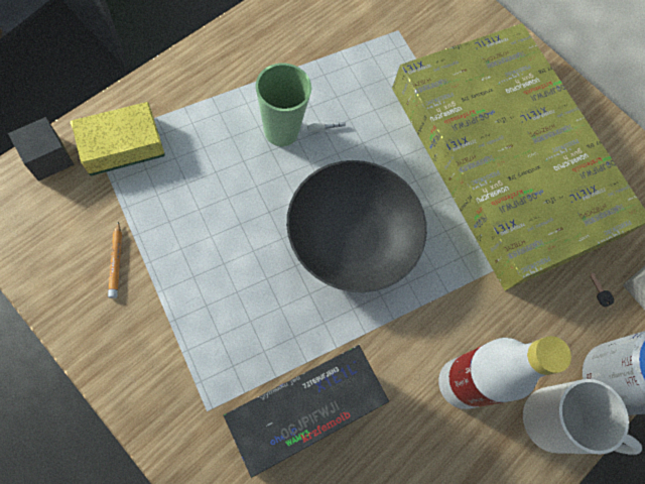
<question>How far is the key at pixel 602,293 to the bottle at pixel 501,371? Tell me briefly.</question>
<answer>roughly 29.2 cm</answer>
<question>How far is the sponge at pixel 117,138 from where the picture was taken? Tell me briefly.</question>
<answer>Its depth is about 71.6 cm.</answer>
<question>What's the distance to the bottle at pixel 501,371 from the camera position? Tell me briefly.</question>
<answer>The camera is 53.3 cm from the bottle at pixel 501,371.</answer>
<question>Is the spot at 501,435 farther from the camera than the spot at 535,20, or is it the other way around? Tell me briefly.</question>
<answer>That's the spot at 535,20.</answer>
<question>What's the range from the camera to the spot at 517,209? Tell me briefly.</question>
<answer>Its depth is about 71.4 cm.</answer>
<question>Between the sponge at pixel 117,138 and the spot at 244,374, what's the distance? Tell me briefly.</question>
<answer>That's roughly 32.9 cm.</answer>
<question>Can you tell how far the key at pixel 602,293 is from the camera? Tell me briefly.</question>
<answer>About 74.4 cm.</answer>
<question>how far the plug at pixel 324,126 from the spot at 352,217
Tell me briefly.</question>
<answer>Straight line: 13.3 cm.</answer>
